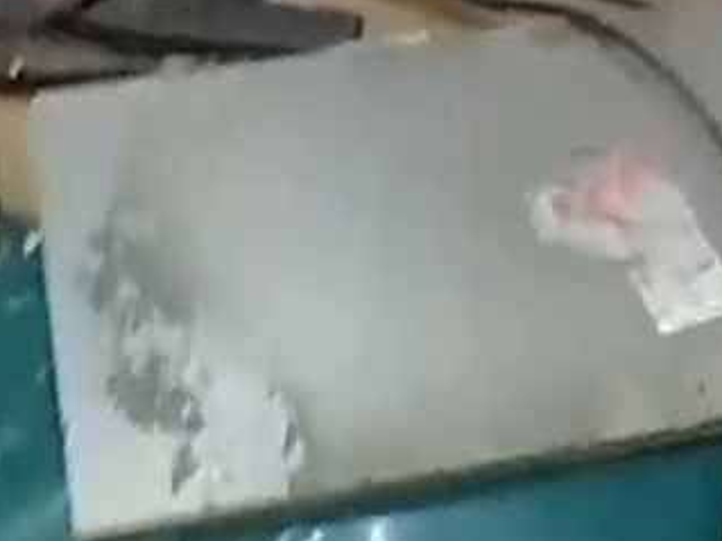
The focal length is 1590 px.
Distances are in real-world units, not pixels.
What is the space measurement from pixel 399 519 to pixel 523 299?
0.089m

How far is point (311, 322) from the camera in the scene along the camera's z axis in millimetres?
479

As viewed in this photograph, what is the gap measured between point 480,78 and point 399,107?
38 millimetres

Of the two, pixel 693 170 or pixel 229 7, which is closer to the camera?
pixel 693 170

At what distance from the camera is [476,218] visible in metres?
0.518

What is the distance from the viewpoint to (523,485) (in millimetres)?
451

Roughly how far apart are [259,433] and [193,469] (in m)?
0.022

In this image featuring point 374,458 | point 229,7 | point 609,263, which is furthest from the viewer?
point 229,7

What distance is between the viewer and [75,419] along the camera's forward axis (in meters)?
0.468

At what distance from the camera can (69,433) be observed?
46.6 centimetres

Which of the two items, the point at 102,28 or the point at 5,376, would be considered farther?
the point at 102,28

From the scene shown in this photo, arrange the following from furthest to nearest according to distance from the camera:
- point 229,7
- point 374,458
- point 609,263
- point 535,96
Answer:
point 229,7
point 535,96
point 609,263
point 374,458

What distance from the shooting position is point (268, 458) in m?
0.450

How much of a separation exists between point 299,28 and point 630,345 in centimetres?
20.7

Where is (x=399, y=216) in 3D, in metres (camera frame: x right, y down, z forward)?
(0.012, -0.017, 0.509)

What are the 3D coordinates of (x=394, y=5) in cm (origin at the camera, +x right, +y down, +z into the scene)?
(1.4, -11.1, 67.1)

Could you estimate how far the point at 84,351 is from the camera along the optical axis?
1.593ft

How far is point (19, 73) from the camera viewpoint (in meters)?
0.611

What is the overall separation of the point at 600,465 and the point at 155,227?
0.546 feet

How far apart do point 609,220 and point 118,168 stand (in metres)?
0.165

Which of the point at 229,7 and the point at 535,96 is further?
the point at 229,7

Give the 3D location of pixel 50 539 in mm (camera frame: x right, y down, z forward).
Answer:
(-86, 75, 440)

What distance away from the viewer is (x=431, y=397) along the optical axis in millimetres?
474
